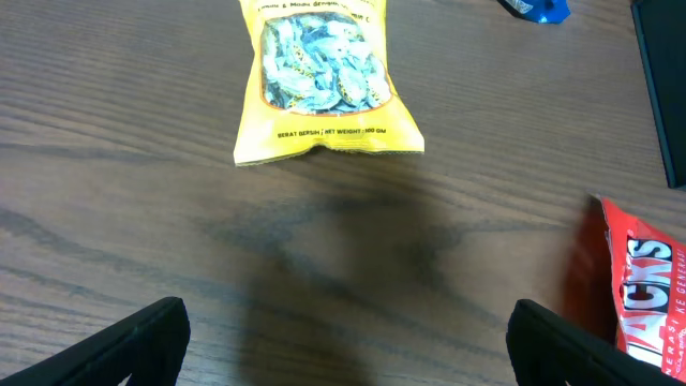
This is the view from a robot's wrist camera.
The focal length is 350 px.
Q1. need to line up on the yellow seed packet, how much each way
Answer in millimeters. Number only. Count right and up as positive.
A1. -13, +31

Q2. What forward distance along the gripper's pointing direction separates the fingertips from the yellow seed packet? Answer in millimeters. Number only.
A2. 137

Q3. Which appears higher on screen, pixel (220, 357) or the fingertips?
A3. the fingertips

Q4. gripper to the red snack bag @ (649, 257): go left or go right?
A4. right

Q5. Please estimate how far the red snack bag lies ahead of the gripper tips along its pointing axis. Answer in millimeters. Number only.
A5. 84

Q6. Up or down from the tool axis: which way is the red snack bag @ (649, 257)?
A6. down

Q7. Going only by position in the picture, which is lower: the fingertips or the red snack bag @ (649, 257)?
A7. the fingertips

